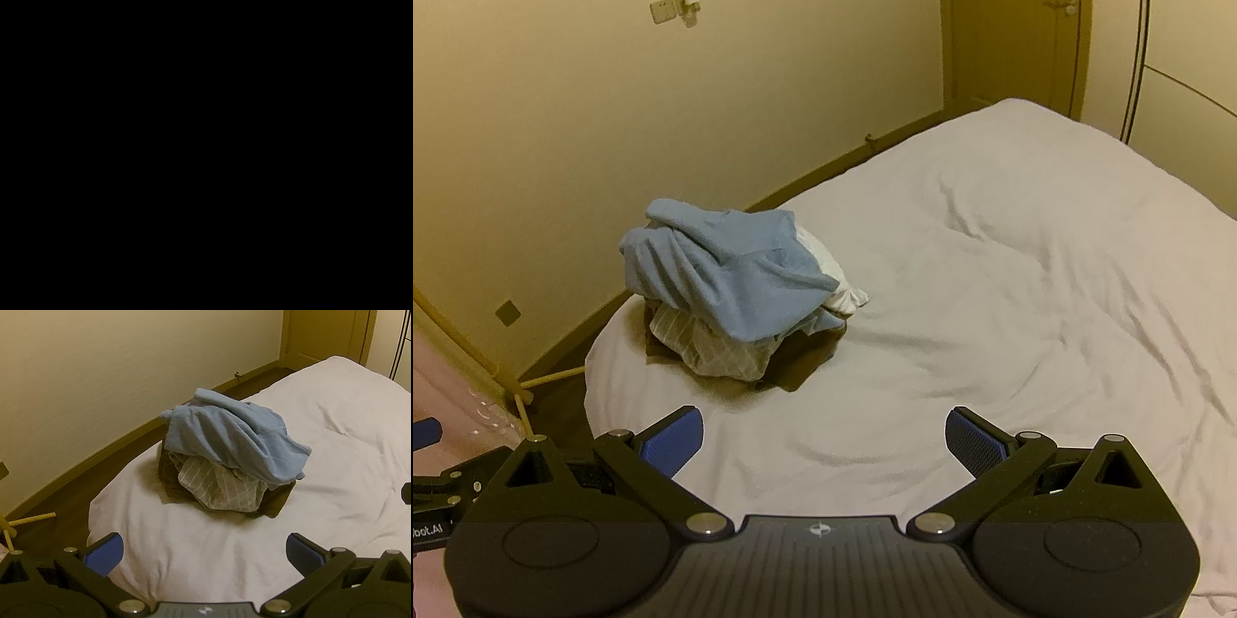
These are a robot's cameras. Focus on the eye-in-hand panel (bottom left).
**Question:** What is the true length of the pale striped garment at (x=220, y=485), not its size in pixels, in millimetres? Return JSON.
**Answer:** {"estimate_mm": 183}

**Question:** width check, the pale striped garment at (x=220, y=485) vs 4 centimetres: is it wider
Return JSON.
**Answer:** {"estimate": true}

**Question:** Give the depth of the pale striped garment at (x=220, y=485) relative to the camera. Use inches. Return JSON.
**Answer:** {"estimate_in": 20.5}

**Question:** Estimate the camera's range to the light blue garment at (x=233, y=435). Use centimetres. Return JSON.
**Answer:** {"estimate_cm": 46.1}

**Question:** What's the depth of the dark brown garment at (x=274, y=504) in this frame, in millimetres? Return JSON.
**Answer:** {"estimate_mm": 508}

